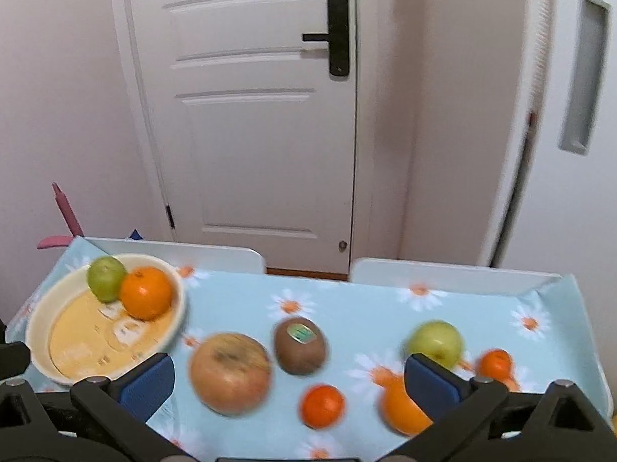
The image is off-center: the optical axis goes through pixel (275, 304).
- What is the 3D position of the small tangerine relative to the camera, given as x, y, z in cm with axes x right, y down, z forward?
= [3.0, 11.3, 29.3]
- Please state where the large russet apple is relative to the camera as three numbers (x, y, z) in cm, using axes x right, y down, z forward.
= [-4.4, 8.3, 28.6]
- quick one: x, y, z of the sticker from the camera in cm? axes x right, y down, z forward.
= [1.2, 5.8, 34.7]
